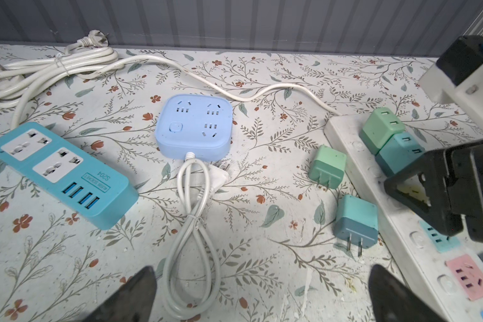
Input: Which way, right or left in the camera view, would the green plug at x=325, y=173 need to slide to close the horizontal gap with the white power strip?
Output: right
Input: From the camera's perspective, if the gripper moves sideways to knock the white power strip aside, is the gripper side farthest from the white power strip its left or right?
Output: left
Input: The green plug at x=325, y=173 would linger in the frame longest under a pan in which direction, right or left?
Output: right
Input: Would shifting the gripper to the right, as the camera sees it, shrink its sideways misalignment with the teal plug at x=402, y=149?
Output: yes
